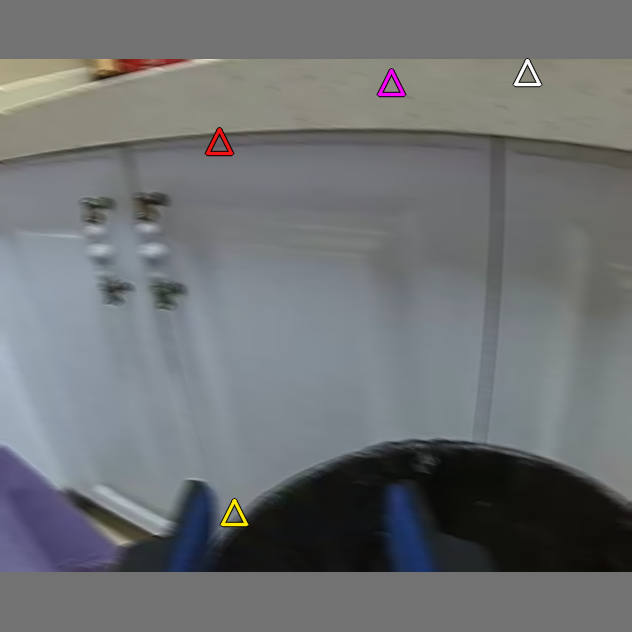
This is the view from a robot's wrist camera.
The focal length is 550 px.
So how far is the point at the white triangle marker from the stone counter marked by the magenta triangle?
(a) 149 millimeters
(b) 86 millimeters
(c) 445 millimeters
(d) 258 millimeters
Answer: (b) 86 millimeters
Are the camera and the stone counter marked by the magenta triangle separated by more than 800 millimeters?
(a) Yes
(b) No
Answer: (b) No
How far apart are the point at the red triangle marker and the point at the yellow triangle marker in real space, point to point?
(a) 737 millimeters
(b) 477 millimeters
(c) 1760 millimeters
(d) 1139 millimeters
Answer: (b) 477 millimeters
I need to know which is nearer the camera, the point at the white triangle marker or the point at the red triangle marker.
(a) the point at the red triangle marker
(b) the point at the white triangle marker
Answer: (b) the point at the white triangle marker
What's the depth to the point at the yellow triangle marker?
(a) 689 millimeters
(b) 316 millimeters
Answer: (a) 689 millimeters
